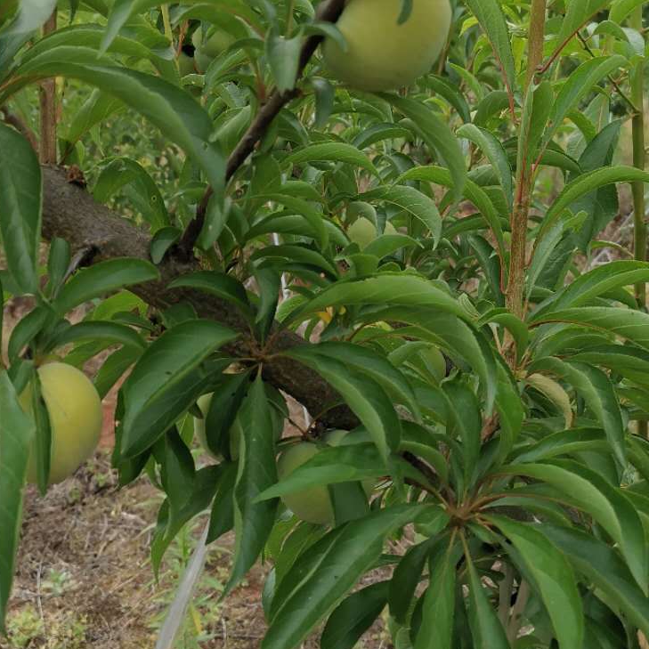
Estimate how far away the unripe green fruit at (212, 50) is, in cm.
95.1
